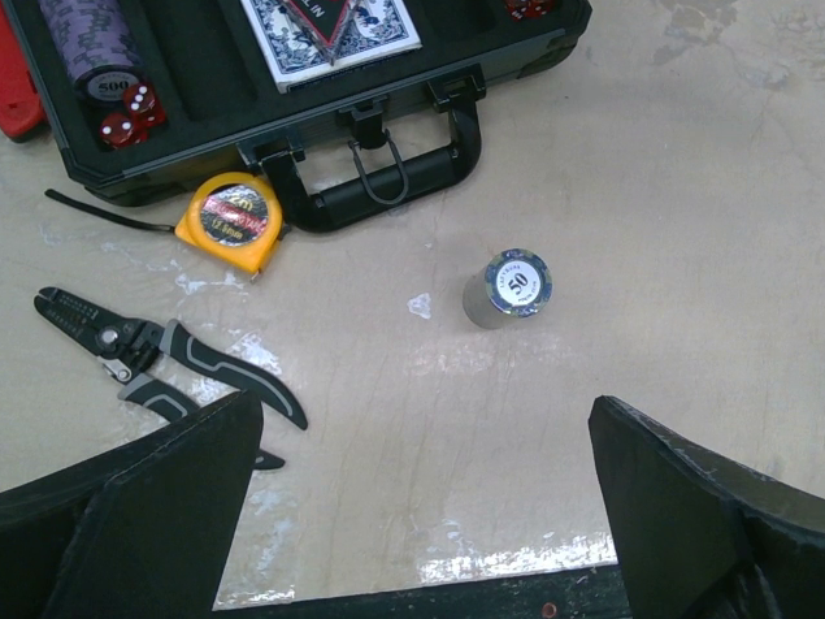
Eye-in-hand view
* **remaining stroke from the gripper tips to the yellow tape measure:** 18.8 centimeters.
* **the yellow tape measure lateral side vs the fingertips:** Left.
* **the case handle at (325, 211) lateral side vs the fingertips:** Left.
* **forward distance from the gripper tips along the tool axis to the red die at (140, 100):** 22.0 centimeters.
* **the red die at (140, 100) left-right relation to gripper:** Left.
